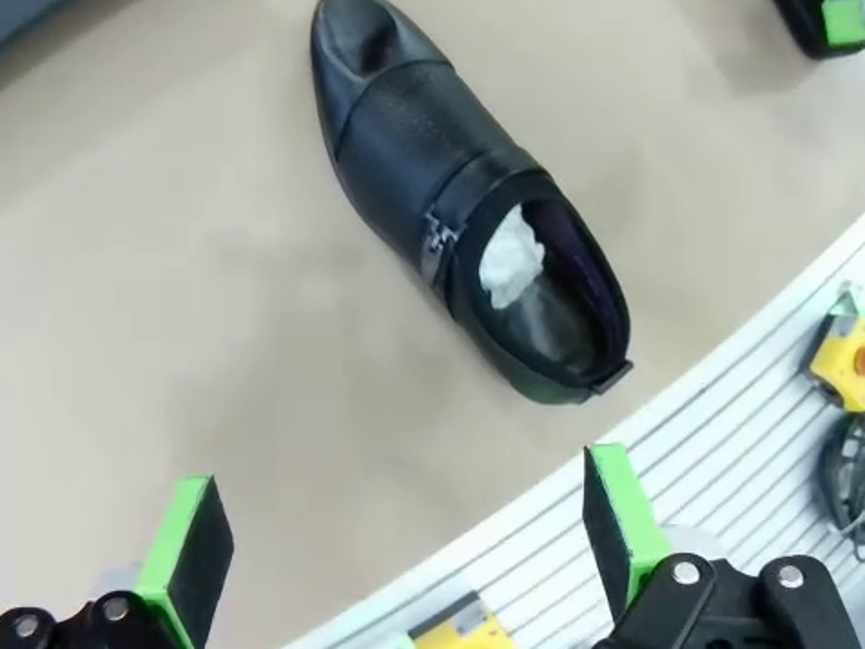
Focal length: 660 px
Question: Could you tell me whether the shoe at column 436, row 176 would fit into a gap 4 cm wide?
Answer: No

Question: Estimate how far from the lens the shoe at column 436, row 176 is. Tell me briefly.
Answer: The shoe at column 436, row 176 has a depth from the camera of 0.331 m.

